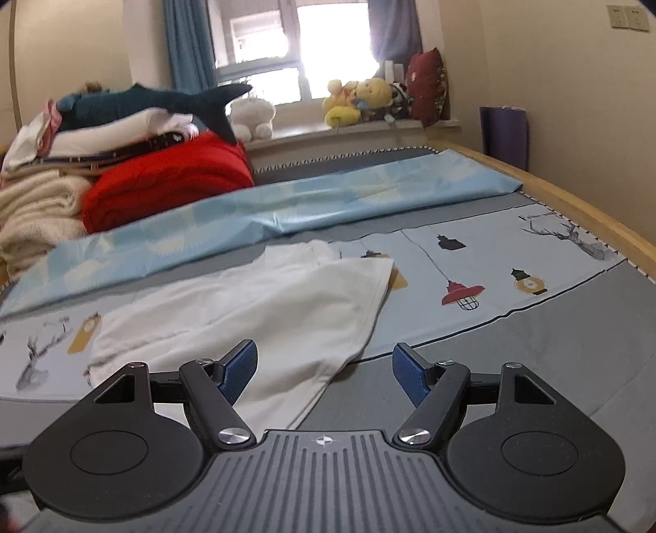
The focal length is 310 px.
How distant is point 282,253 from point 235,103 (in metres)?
1.017

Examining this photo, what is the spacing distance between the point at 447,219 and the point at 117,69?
152.3cm

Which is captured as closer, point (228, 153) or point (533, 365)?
point (533, 365)

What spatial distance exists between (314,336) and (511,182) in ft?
2.496

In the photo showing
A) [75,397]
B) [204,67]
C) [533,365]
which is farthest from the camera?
[204,67]

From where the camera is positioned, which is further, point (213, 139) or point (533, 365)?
point (213, 139)

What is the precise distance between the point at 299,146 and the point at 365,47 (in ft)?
4.060

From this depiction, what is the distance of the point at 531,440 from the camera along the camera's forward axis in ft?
0.156

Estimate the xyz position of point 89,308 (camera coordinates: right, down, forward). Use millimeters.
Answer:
(-561, 77, 575)

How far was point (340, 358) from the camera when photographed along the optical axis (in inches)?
14.61

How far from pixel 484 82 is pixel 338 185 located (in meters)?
1.071

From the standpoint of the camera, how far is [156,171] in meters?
0.739

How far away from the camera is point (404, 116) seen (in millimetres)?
1340

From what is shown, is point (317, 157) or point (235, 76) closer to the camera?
point (317, 157)

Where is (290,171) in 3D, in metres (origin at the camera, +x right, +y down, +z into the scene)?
(-0.143, -0.430, 1.212)

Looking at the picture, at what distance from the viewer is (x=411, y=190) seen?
2.673ft

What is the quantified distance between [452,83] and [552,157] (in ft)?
1.931

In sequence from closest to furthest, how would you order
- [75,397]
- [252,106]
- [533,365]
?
[533,365], [75,397], [252,106]

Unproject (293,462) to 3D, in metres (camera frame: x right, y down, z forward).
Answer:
(-0.006, 0.035, 0.050)

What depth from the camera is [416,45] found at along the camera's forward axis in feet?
4.734

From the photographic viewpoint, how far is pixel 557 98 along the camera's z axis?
788 millimetres

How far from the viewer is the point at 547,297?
0.397m

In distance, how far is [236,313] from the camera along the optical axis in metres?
0.422
